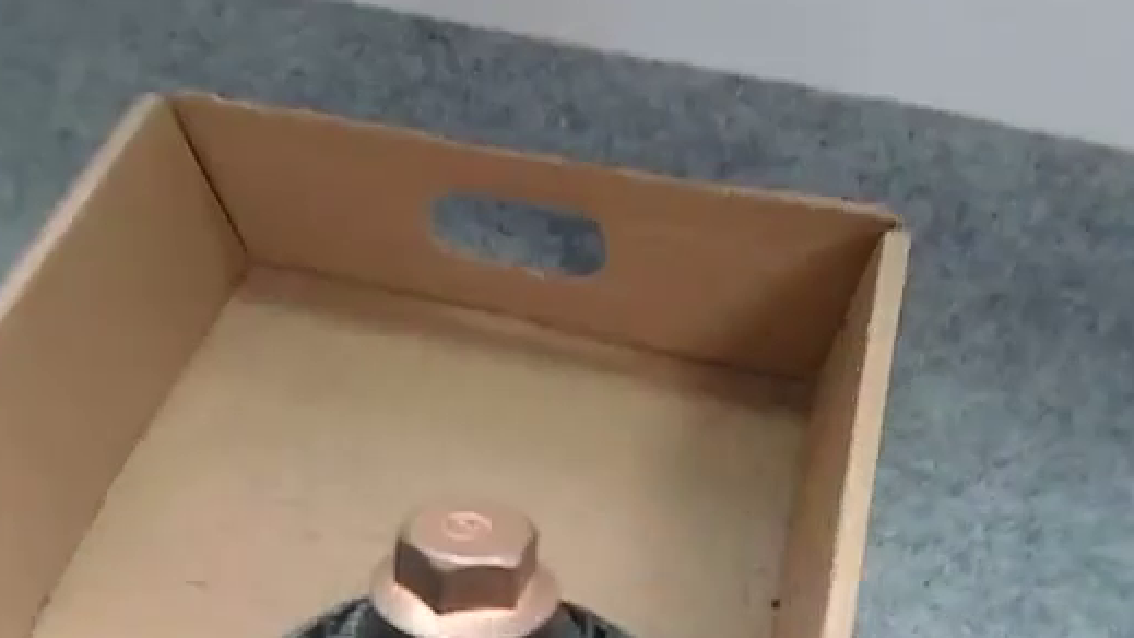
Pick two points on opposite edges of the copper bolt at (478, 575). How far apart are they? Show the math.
Actual size ≈ 2.0 cm
Edge pixels: (374, 575), (549, 575)
Size in the image = 549 − 374 = 175 px
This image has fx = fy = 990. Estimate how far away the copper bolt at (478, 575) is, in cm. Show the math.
Depth = focal length × actual size / size in the image = 990 × 2.0 / 175 = 11.3 cm
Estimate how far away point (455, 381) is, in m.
0.285
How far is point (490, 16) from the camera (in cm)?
35.7
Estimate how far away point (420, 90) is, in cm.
35.2
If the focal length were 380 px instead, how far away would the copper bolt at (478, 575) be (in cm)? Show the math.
Depth = focal length × actual size / size in the image = 380 × 2.0 / 175 = 4.3 cm
